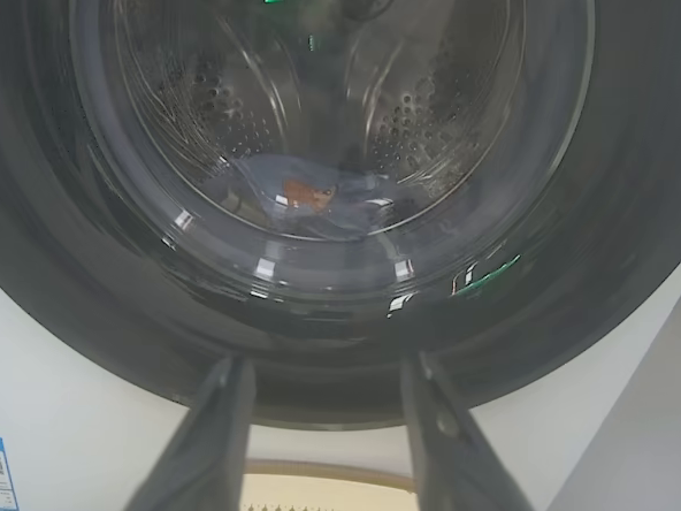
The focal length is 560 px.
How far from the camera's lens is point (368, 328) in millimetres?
393

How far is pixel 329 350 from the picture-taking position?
15.47 inches

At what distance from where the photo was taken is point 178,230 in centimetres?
38.1

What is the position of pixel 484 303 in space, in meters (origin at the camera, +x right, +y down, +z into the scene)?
(0.101, 0.034, 0.385)

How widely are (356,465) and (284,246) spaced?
22.2cm

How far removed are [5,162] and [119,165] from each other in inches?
2.63

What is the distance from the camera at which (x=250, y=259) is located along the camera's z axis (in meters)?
0.398

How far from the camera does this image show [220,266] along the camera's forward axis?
1.272 ft

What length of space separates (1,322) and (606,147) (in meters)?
0.427

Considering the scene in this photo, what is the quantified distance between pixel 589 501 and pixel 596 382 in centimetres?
32.8

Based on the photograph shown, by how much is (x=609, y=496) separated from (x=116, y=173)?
713 millimetres

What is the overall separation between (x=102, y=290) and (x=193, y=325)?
0.062 metres

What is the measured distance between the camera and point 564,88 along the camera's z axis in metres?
0.336

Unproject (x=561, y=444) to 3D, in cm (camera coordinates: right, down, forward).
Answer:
(20.8, 17.7, 50.2)

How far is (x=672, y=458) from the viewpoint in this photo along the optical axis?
0.800 metres

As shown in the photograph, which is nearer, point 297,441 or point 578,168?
point 578,168

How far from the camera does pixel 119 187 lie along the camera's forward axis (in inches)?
14.40

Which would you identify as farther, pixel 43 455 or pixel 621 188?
pixel 43 455

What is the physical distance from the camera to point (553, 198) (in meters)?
0.356

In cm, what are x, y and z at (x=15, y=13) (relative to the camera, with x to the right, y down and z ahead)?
(-17.4, -13.0, 30.7)
